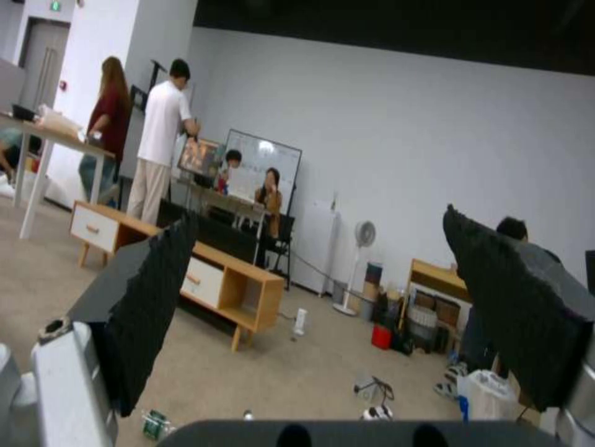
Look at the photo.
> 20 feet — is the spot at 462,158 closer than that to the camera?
yes
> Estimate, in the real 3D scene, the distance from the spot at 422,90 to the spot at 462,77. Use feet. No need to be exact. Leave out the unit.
2
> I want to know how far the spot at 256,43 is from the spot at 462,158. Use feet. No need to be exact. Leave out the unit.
13
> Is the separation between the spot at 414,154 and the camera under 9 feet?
no
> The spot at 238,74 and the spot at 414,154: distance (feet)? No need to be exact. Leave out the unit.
11
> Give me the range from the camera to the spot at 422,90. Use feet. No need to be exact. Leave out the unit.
15
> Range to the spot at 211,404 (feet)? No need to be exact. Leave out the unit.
4
